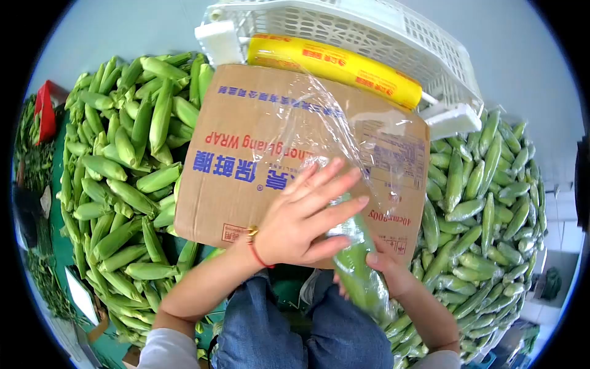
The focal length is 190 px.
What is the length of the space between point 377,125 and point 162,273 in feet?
2.237

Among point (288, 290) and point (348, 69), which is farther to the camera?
point (288, 290)

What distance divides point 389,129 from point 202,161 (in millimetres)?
358

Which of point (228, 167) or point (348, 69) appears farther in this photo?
point (348, 69)

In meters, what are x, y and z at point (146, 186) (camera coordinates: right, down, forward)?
(-0.473, 0.005, 0.435)

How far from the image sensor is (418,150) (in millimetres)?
357

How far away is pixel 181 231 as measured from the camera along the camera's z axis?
0.269 metres

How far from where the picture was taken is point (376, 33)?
0.297m

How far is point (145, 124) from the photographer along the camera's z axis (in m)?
0.396

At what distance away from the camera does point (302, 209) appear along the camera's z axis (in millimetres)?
196

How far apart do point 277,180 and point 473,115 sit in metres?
0.410

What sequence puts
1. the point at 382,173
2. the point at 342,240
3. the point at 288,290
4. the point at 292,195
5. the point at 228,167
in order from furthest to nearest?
the point at 288,290
the point at 382,173
the point at 228,167
the point at 292,195
the point at 342,240

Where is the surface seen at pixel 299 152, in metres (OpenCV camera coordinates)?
(-0.004, -0.053, 0.315)

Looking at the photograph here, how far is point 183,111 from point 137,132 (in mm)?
160

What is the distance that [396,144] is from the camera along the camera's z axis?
0.348m

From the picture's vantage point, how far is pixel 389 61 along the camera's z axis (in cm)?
37.4

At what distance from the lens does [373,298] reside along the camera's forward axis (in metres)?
0.206

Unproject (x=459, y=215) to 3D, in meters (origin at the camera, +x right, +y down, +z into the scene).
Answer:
(0.533, 0.103, 0.467)

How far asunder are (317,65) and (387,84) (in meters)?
0.163

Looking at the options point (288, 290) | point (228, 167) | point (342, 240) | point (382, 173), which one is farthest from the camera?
point (288, 290)

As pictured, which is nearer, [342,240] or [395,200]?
[342,240]

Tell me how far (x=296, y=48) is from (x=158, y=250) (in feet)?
2.213

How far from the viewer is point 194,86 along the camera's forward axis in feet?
1.528
